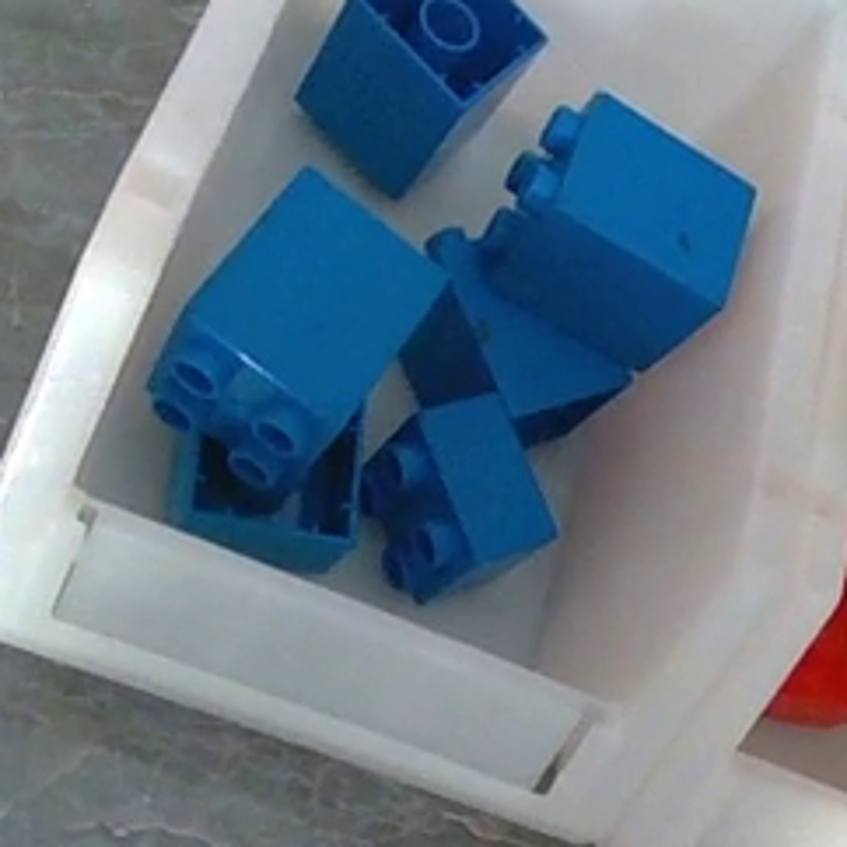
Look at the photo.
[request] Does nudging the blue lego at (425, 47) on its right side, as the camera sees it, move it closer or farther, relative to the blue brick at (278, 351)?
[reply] closer
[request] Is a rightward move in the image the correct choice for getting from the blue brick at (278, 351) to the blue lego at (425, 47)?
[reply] yes
